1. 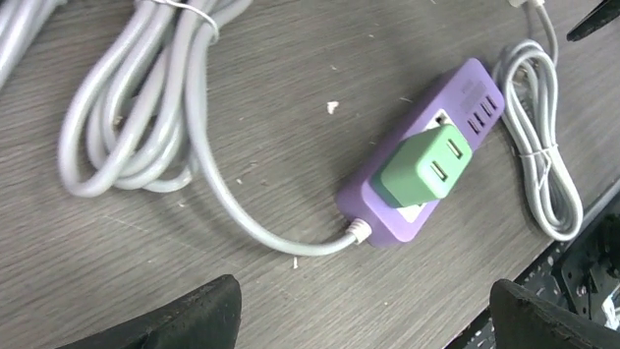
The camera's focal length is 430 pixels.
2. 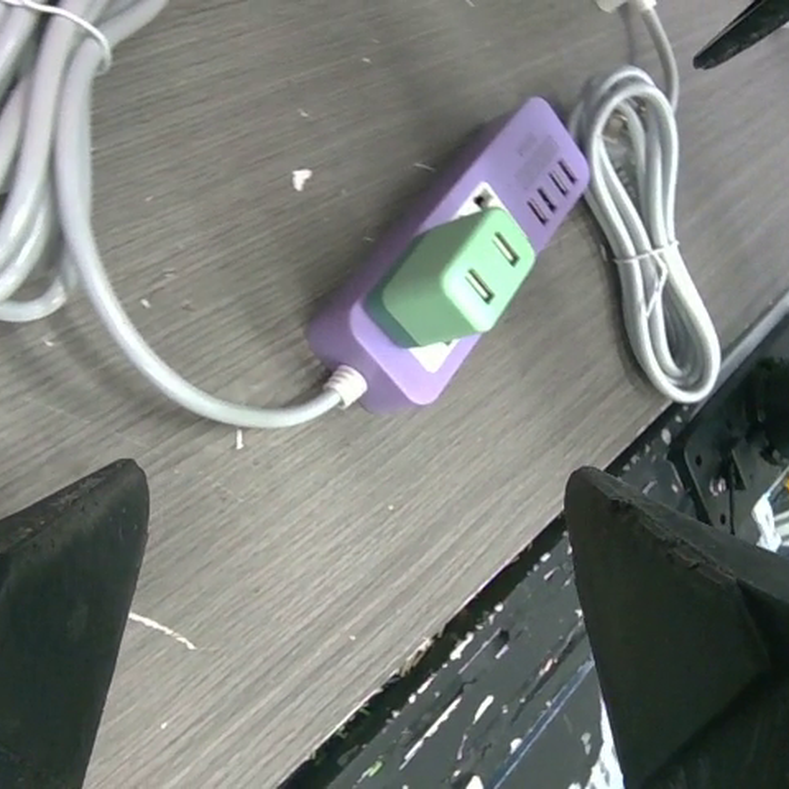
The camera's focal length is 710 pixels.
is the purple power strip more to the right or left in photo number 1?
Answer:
Right
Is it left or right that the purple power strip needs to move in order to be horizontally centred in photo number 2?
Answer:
Left
